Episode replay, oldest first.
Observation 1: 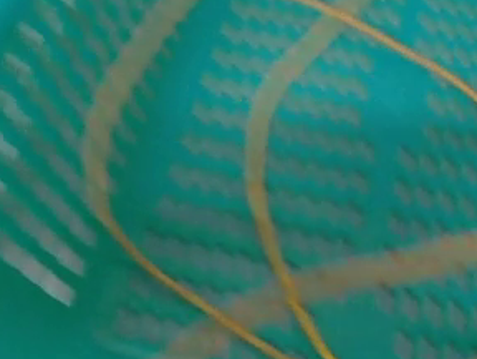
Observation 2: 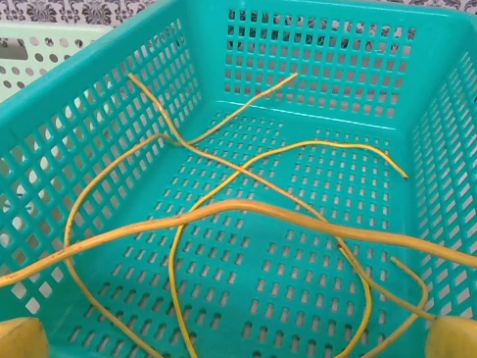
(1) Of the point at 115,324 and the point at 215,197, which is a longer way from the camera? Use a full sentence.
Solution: In this photo, of the point at 115,324 and the point at 215,197, the more distant one is the point at 215,197.
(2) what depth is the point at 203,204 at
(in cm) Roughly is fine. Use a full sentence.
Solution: The point at 203,204 has a depth from the camera of 29 centimetres.
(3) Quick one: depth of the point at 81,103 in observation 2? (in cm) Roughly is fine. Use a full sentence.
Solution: The distance from the camera to the point at 81,103 in observation 2 is 24 centimetres.
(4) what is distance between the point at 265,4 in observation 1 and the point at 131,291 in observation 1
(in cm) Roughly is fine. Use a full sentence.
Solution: Taking depth into account, the point at 265,4 in observation 1 and the point at 131,291 in observation 1 are 15 centimetres apart.
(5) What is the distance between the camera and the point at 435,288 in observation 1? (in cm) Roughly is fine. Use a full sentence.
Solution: The point at 435,288 in observation 1 is at a depth of 24 centimetres.
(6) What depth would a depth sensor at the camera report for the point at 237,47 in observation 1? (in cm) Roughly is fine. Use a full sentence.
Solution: The camera sees the point at 237,47 in observation 1 at a depth of 30 centimetres.
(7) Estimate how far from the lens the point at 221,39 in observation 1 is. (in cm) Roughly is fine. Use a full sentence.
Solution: Looking through the camera, the point at 221,39 in observation 1 is about 30 centimetres away.
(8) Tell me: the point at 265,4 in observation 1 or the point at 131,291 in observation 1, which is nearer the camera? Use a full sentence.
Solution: Comparing how far the point at 265,4 in observation 1 and the point at 131,291 in observation 1 are from the camera, the nearer is the point at 131,291 in observation 1.
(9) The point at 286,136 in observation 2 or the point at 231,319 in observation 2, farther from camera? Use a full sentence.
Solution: In terms of distance to the camera, between the point at 286,136 in observation 2 and the point at 231,319 in observation 2 the larger belongs to the point at 286,136 in observation 2.
